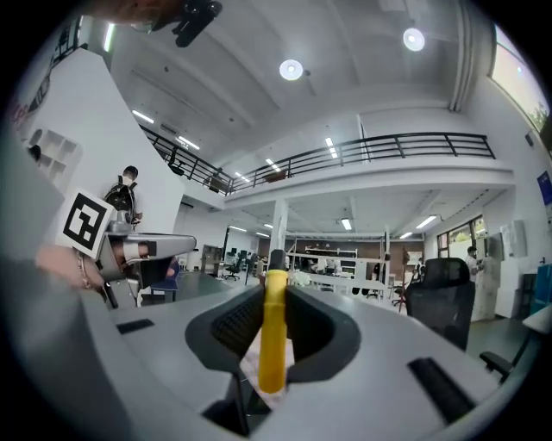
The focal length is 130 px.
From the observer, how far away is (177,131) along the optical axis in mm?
4807

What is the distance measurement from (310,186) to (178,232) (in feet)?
15.84

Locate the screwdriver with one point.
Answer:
[273,332]

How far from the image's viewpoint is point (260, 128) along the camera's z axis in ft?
15.45

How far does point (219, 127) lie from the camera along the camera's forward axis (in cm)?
502.2

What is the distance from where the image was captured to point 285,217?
302.5cm

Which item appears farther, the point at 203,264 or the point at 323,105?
the point at 203,264

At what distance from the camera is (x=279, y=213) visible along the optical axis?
2964mm

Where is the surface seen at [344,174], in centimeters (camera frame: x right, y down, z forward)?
(124.7, -89.6, 221.1)

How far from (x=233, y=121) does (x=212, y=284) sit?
6309mm

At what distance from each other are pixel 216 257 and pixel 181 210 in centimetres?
246.4

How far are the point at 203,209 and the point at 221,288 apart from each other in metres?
3.46

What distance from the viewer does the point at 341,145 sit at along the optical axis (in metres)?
2.64

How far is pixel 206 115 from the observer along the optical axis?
4.38 metres

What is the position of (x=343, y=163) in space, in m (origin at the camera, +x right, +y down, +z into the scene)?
(1.444, -1.300, 2.551)

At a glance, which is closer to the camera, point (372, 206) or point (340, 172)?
point (340, 172)

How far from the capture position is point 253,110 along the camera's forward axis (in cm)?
429.4

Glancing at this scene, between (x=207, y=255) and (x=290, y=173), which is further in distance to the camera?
(x=207, y=255)
